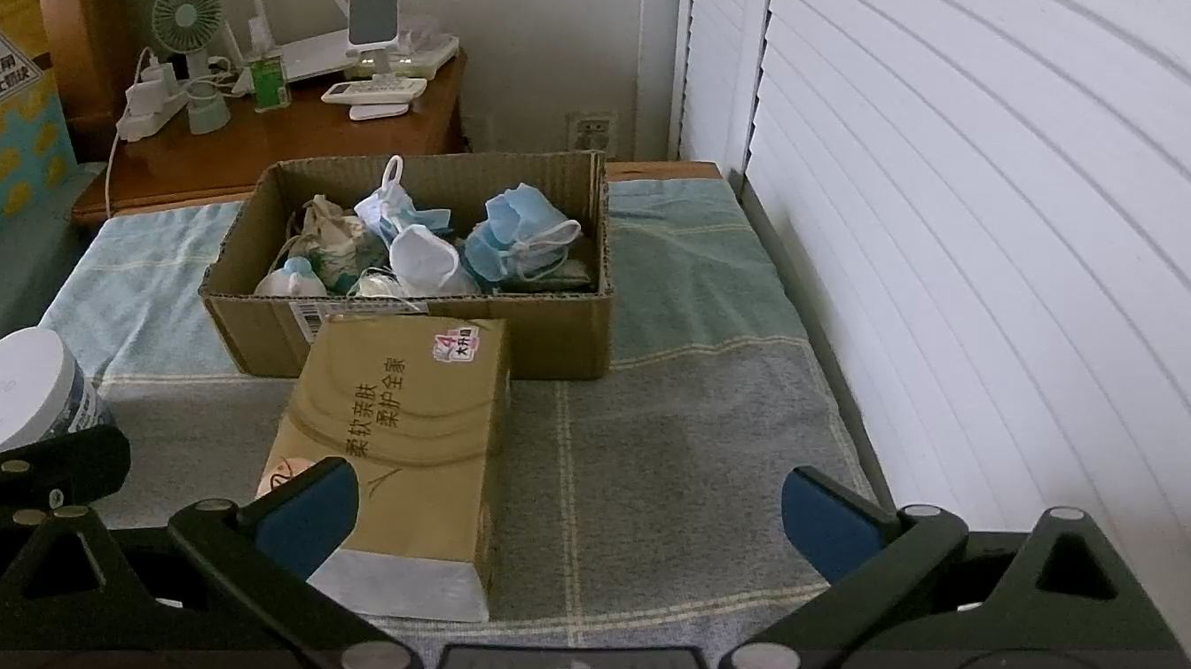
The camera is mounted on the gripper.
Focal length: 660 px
Report the point-to-point distance between the pale-blue face mask located at x=523, y=237 and the cardboard box located at x=400, y=397. Tell me briefly.
=> Roughly 122 millimetres in a straight line.
Do you know how wide the pale-blue face mask located at x=523, y=237 is? Tell me briefly.
=> Around 48 millimetres across.
Which lies at the greater depth: the pale-blue face mask located at x=523, y=237 or the cardboard box located at x=400, y=397? Tell me briefly.
=> The pale-blue face mask is deeper.
